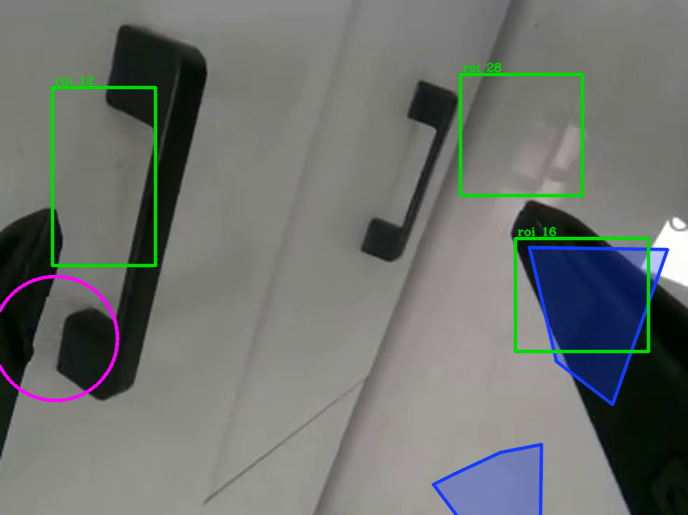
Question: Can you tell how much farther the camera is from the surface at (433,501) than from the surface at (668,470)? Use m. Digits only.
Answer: 0.483

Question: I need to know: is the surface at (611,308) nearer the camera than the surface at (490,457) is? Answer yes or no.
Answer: Yes.

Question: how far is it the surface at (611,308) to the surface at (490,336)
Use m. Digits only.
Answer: 0.426

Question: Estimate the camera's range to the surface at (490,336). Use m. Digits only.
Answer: 0.520

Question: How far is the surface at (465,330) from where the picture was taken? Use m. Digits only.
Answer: 0.530

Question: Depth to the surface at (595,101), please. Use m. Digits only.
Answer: 0.462

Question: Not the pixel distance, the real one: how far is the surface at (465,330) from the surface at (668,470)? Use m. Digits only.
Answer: 0.442

